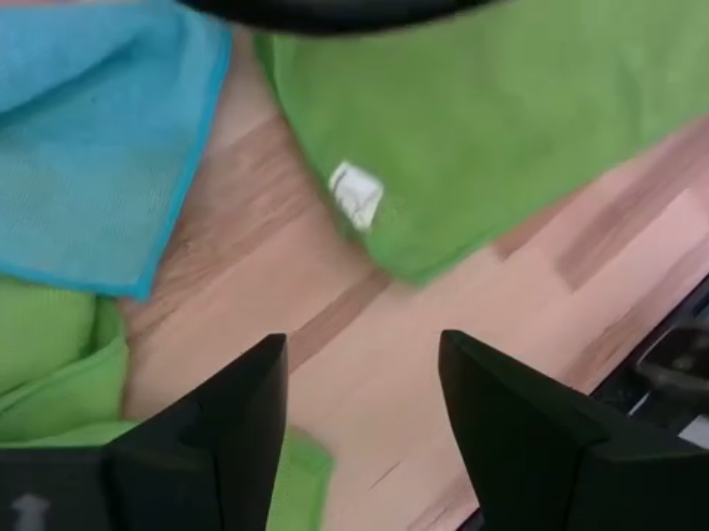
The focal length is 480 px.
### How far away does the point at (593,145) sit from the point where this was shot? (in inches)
about 11.4 in

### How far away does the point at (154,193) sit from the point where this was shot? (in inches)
about 7.5 in

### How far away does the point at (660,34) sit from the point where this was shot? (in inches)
about 12.1 in

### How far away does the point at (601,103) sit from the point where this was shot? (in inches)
about 11.5 in

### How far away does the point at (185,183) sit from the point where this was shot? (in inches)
about 7.7 in

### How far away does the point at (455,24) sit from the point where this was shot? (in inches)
about 10.2 in

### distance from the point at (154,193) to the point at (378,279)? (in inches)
about 4.5 in

